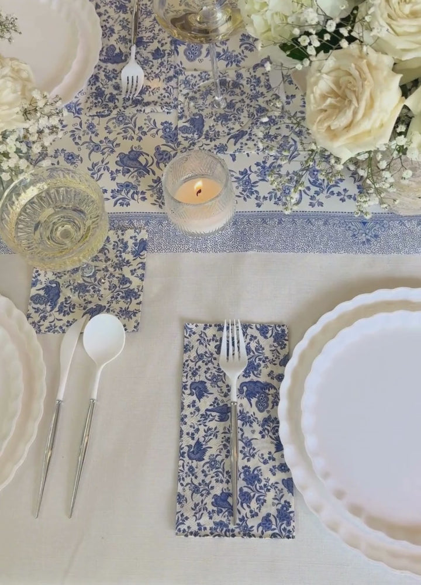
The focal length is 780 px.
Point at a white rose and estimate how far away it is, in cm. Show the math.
Position in the image: (352, 100)
Endpoints: (342, 161), (362, 47)
Size in pixels = sqrt((362 - 342)^2 + (161 - 47)^2) = 116 px
True size ≈ 8.5 cm
Distance from the camera = focal length * true size / size in pixels = 780 * 8.5 / 116 = 57.2 cm
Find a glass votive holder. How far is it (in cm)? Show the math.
Position in the image: (198, 193)
Endpoints: (190, 150), (206, 235)
Size in pixels = sqrt((206 - 190)^2 + (235 - 150)^2) = 86 px
True size ≈ 8.1 cm
Distance from the camera = focal length * true size / size in pixels = 780 * 8.1 / 86 = 73.5 cm
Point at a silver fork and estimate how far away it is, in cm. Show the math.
Position in the image: (233, 374)
Endpoints: (230, 319), (235, 523)
Size in pixels = sqrt((235 - 230)^2 + (523 - 319)^2) = 204 px
True size ≈ 17.7 cm
Distance from the camera = focal length * true size / size in pixels = 780 * 17.7 / 204 = 67.7 cm
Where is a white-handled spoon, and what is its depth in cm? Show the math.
Position in the image: (100, 353)
Endpoints: (71, 516), (109, 315)
Size in pixels = sqrt((109 - 71)^2 + (516 - 315)^2) = 205 px
True size ≈ 18.4 cm
Distance from the camera = focal length * true size / size in pixels = 780 * 18.4 / 205 = 70.0 cm
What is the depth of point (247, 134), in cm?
78.5
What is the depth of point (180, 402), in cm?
68.0
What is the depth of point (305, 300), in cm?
70.8
